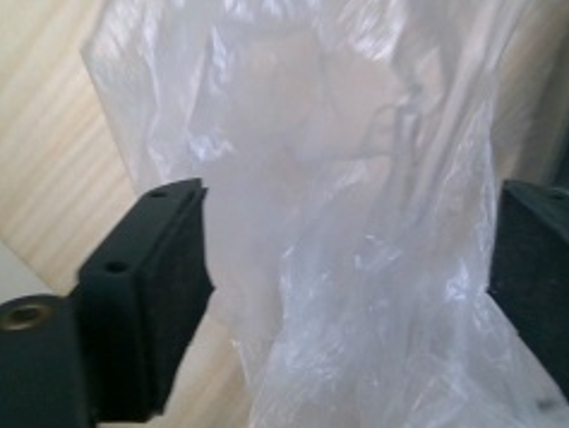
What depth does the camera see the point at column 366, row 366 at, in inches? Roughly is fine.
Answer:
6 in or so.
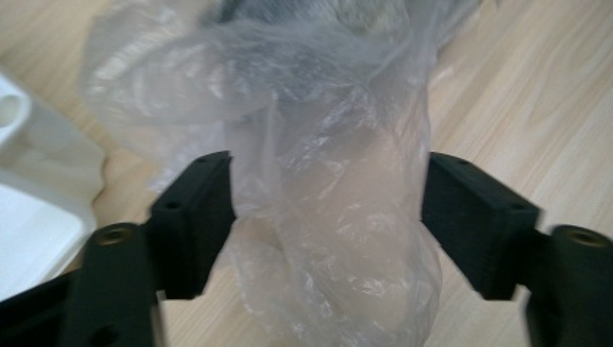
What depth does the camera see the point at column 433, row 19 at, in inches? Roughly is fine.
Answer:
8 in or so.
